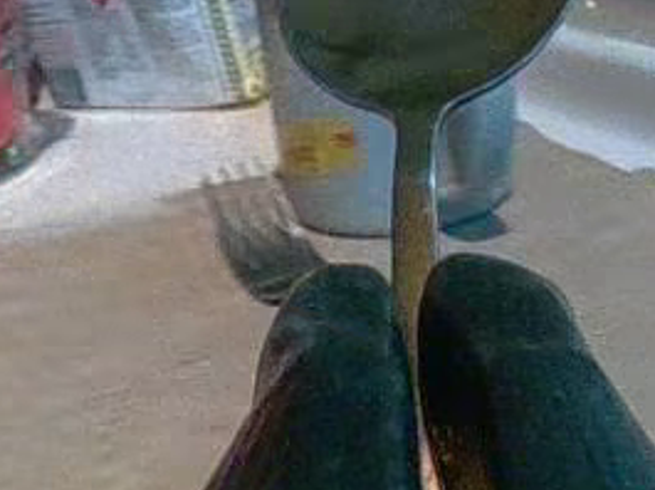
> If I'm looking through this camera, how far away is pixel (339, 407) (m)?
0.074 m
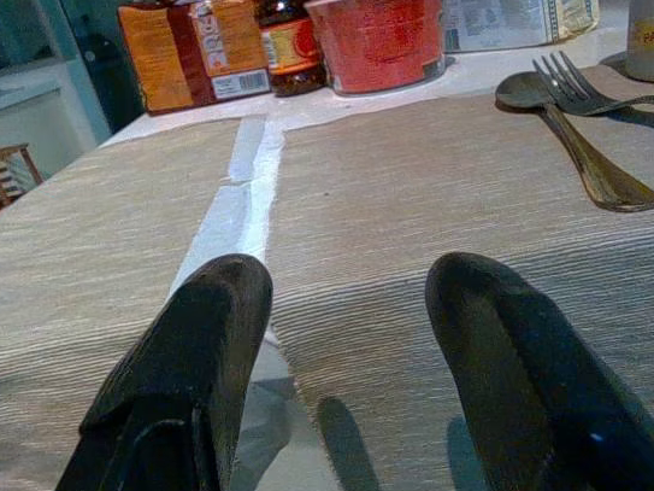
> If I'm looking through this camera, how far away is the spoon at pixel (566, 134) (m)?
0.229 m
